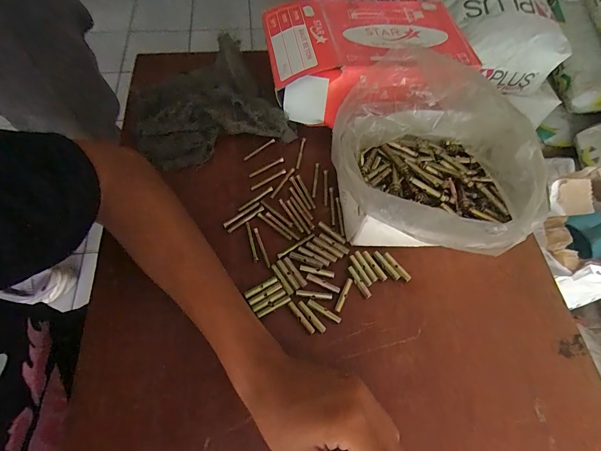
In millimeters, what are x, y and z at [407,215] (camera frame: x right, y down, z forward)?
(92, -9, 283)

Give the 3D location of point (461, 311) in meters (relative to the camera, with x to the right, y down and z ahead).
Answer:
(0.165, 0.088, 0.335)

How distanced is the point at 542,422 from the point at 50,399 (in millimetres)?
483

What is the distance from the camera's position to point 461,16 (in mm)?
751

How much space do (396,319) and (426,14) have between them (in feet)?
1.324

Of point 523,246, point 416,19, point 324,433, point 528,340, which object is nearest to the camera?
point 324,433

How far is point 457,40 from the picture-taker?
1.378 feet

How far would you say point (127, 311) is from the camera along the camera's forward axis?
1.288 ft

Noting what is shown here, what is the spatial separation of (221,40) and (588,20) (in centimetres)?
96.4

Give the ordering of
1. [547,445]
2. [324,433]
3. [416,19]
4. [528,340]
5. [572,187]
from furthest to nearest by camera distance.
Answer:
[572,187], [416,19], [528,340], [547,445], [324,433]

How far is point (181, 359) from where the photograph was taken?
1.286ft

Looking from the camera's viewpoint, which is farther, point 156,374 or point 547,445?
point 156,374

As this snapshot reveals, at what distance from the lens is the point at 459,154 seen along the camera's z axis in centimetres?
40.3

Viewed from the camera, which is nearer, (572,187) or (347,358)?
(347,358)

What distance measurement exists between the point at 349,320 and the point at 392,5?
403 millimetres

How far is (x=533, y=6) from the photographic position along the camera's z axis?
731mm

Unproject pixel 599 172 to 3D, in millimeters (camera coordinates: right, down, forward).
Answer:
(484, -86, 530)

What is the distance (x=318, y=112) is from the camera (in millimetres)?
384

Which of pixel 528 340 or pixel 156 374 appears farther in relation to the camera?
pixel 156 374

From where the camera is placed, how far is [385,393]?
0.298m

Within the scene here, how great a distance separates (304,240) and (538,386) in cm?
26.3

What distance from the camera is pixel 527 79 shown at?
29.23 inches

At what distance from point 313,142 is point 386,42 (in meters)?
0.155
